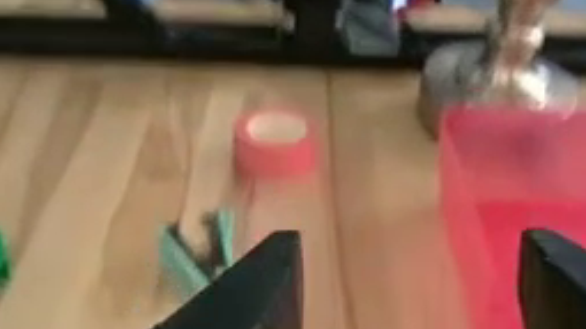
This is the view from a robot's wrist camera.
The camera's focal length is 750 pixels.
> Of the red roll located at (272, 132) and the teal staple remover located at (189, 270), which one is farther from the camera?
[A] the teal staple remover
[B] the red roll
[B]
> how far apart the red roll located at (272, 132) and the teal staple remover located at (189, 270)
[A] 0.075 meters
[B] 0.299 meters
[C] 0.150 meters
[C]
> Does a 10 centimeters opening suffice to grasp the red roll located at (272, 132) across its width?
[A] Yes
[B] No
[A]
